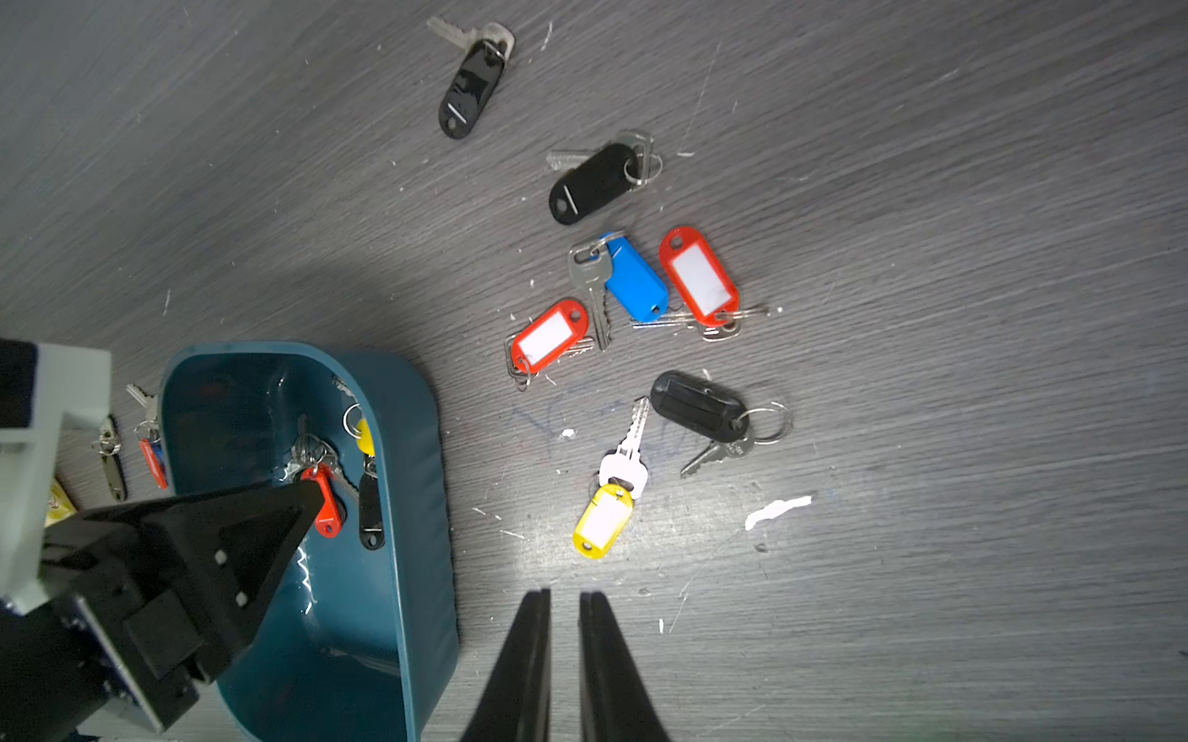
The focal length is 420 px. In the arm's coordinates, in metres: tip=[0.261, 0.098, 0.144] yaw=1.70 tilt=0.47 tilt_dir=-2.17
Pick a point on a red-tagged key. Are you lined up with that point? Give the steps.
Red-tagged key: pixel (707, 289)
Going straight down, the gripper lands at: (668, 436)
Error right in the picture ~ 0.016 m
Error up in the picture ~ 0.071 m
Picture right, in the arm's axes = (cos(yaw), sin(yaw)) = (cos(1.70), sin(1.70)) = (-0.129, 0.992)
Picture up, in the arm's axes = (-sin(yaw), cos(yaw)) = (-0.992, -0.129)
Move = error right * picture right + error up * picture up = 0.016 * (-0.129, 0.992) + 0.071 * (-0.992, -0.129) = (-0.072, 0.007) m
Target = tip + move = (0.261, 0.098) + (-0.072, 0.007) = (0.189, 0.105) m
Distance to move = sqrt((-0.072)**2 + 0.007**2) = 0.072 m
Lined up (within 0.02 m)? 0.072 >= 0.02, so no
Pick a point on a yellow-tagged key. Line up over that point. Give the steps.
Yellow-tagged key: pixel (612, 506)
Going straight down, the gripper lands at: (668, 436)
Error right in the picture ~ -0.028 m
Error up in the picture ~ -0.040 m
Picture right, in the arm's axes = (cos(yaw), sin(yaw)) = (cos(1.70), sin(1.70)) = (-0.129, 0.992)
Picture up, in the arm's axes = (-sin(yaw), cos(yaw)) = (-0.992, -0.129)
Move = error right * picture right + error up * picture up = -0.028 * (-0.129, 0.992) + (-0.040) * (-0.992, -0.129) = (0.043, -0.023) m
Target = tip + move = (0.261, 0.098) + (0.043, -0.023) = (0.304, 0.075) m
Distance to move = sqrt(0.043**2 + (-0.023)**2) = 0.049 m
Lined up before the move (within 0.02 m)? 0.049 >= 0.02, so no
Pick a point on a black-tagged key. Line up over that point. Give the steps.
Black-tagged key: pixel (699, 405)
Going straight down, the gripper lands at: (668, 436)
Error right in the picture ~ 0.015 m
Error up in the picture ~ 0.018 m
Picture right, in the arm's axes = (cos(yaw), sin(yaw)) = (cos(1.70), sin(1.70)) = (-0.129, 0.992)
Picture up, in the arm's axes = (-sin(yaw), cos(yaw)) = (-0.992, -0.129)
Move = error right * picture right + error up * picture up = 0.015 * (-0.129, 0.992) + 0.018 * (-0.992, -0.129) = (-0.020, 0.013) m
Target = tip + move = (0.261, 0.098) + (-0.020, 0.013) = (0.241, 0.111) m
Distance to move = sqrt((-0.020)**2 + 0.013**2) = 0.024 m
Lined up before the move (within 0.02 m)? 0.024 >= 0.02, so no
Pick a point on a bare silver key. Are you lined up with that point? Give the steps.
Bare silver key: pixel (591, 269)
Going straight down, the gripper lands at: (668, 436)
Error right in the picture ~ -0.042 m
Error up in the picture ~ 0.081 m
Picture right, in the arm's axes = (cos(yaw), sin(yaw)) = (cos(1.70), sin(1.70)) = (-0.129, 0.992)
Picture up, in the arm's axes = (-sin(yaw), cos(yaw)) = (-0.992, -0.129)
Move = error right * picture right + error up * picture up = -0.042 * (-0.129, 0.992) + 0.081 * (-0.992, -0.129) = (-0.075, -0.052) m
Target = tip + move = (0.261, 0.098) + (-0.075, -0.052) = (0.186, 0.046) m
Distance to move = sqrt((-0.075)**2 + (-0.052)**2) = 0.091 m
Lined up (within 0.02 m)? 0.091 >= 0.02, so no
